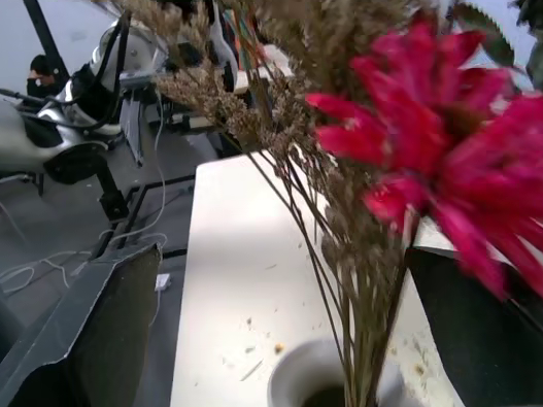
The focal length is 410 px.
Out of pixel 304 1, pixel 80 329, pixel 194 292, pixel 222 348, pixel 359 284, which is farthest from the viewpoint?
pixel 194 292

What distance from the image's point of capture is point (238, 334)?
36.0cm

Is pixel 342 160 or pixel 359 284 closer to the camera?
pixel 342 160

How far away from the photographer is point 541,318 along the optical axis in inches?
2.57

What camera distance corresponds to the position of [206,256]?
477 mm

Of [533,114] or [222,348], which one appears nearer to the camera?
[533,114]

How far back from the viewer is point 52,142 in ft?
1.325

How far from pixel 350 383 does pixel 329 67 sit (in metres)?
0.102

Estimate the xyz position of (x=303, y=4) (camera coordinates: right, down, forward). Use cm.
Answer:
(0.6, -3.9, 8.2)

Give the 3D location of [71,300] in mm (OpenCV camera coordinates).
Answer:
(-33, 16, 64)

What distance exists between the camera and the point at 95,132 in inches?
16.62

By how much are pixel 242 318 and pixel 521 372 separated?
1.071 feet

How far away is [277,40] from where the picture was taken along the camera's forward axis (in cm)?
8.6

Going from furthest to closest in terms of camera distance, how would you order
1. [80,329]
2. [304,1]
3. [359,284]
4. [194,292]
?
[194,292] > [359,284] > [304,1] > [80,329]

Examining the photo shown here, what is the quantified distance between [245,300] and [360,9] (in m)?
0.348

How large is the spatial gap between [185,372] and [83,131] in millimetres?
265

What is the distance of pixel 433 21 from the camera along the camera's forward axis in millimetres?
81

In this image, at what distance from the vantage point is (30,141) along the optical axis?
389mm

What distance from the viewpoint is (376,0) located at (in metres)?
0.083

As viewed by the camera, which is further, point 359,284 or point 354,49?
point 359,284

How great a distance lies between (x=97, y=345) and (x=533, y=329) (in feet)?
0.226

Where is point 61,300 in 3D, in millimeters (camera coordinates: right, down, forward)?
(-34, 16, 64)

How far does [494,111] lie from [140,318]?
0.078 m
